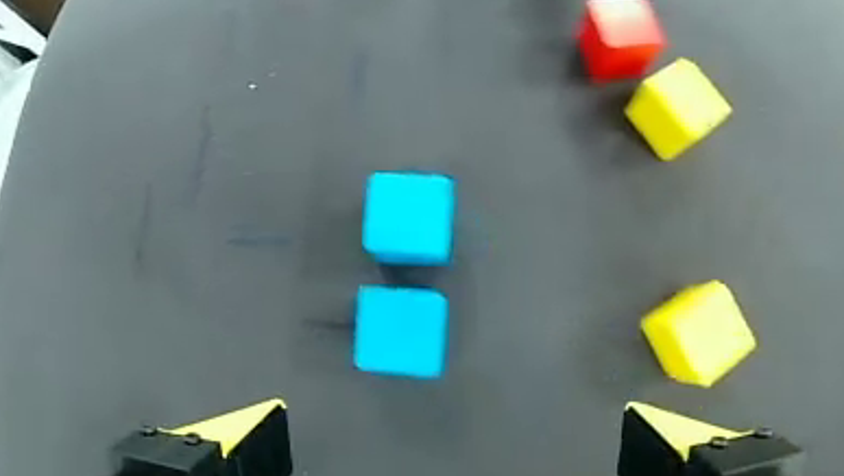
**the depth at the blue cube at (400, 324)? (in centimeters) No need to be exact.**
17

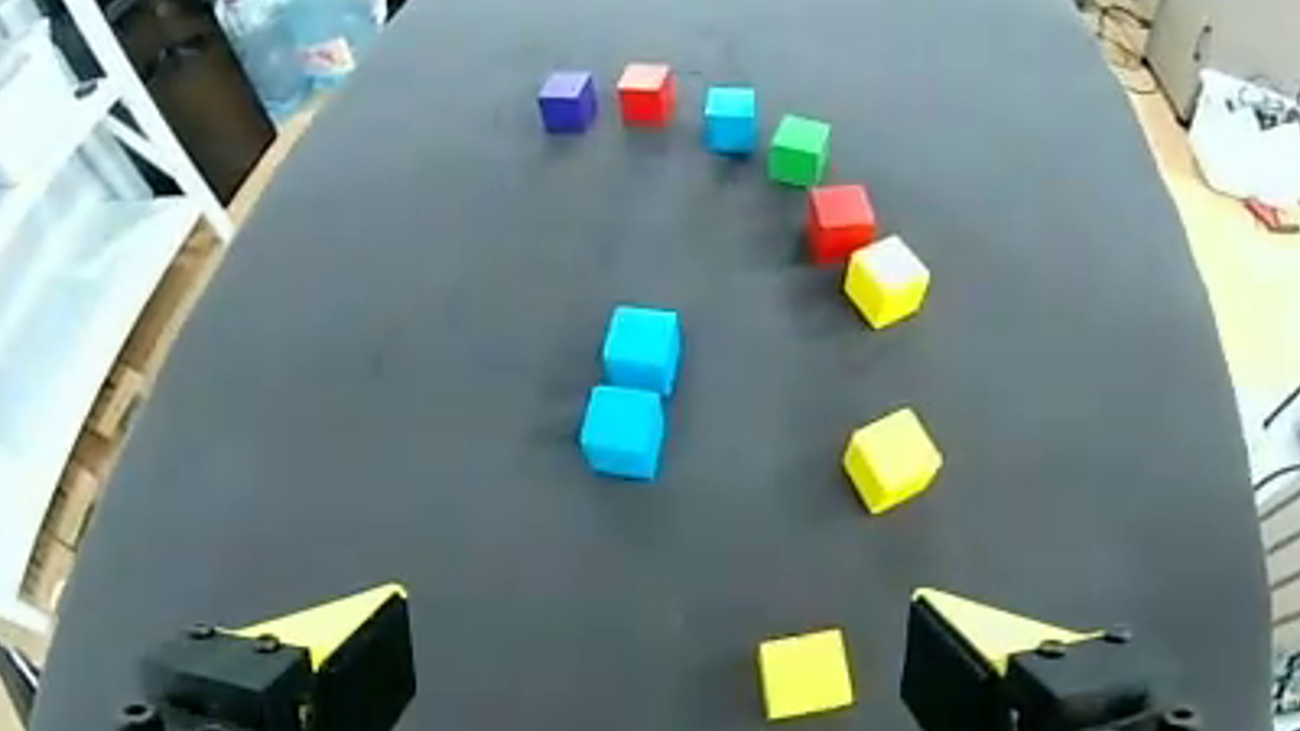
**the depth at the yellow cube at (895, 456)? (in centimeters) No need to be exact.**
28

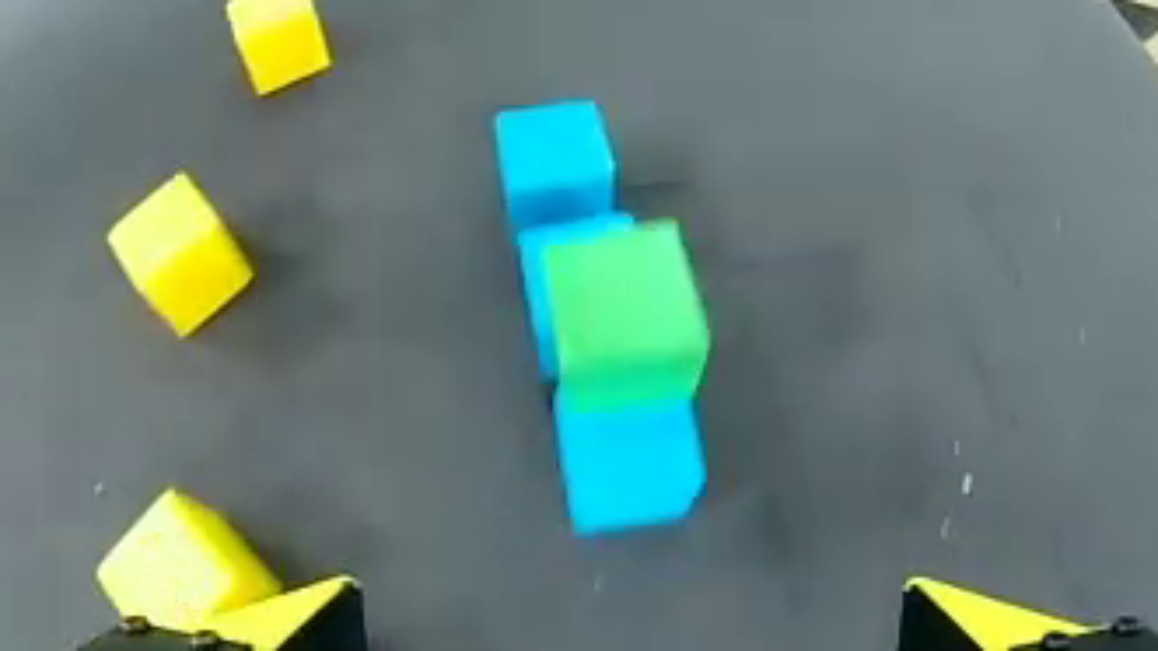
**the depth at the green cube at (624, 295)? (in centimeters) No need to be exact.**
15

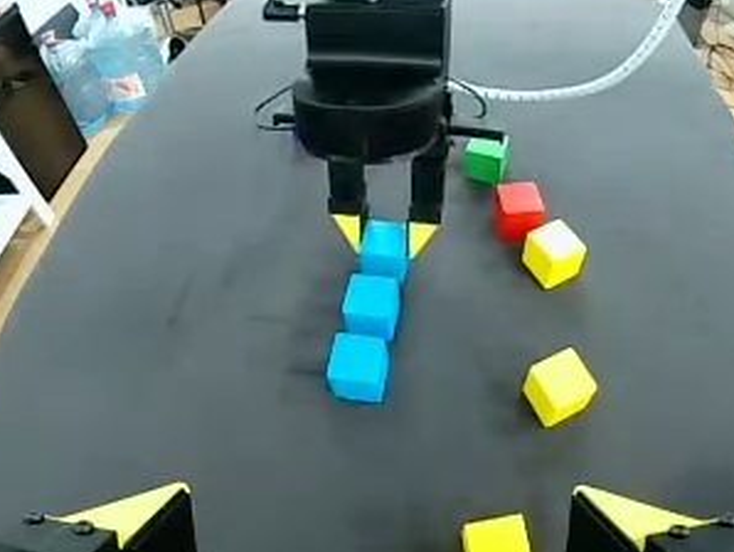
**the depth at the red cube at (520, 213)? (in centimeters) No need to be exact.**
36

